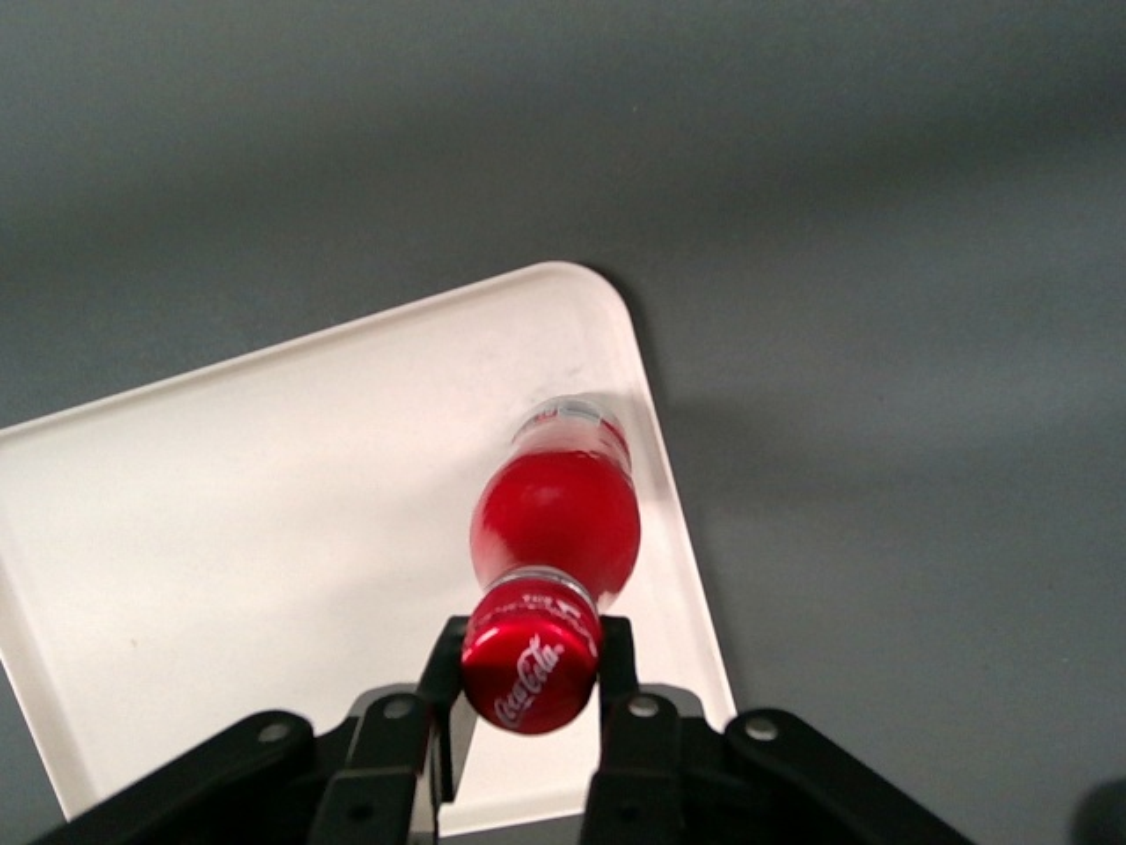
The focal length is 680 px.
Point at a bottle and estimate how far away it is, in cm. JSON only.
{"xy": [556, 520], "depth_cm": 16.7}
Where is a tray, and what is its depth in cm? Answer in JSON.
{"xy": [236, 536], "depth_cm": 34.2}
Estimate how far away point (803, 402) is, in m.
0.305
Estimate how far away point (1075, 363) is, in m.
0.290
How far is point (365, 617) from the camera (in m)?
0.342
